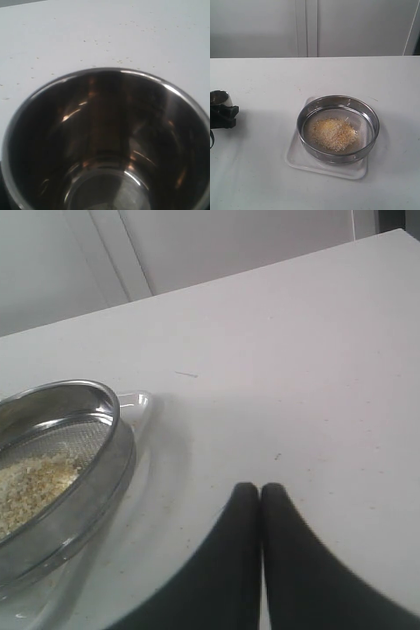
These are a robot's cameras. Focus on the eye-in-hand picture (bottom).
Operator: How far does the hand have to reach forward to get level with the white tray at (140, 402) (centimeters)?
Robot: That'd be 32.6 centimeters.
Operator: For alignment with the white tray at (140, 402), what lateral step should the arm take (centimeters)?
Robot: Around 11.5 centimeters left.
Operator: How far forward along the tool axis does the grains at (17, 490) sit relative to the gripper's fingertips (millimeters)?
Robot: Roughly 205 millimeters.
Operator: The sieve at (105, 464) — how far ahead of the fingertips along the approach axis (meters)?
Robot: That'd be 0.181 meters.
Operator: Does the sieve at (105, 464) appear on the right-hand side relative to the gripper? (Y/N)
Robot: N.
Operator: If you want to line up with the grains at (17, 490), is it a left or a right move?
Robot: Hmm, left.
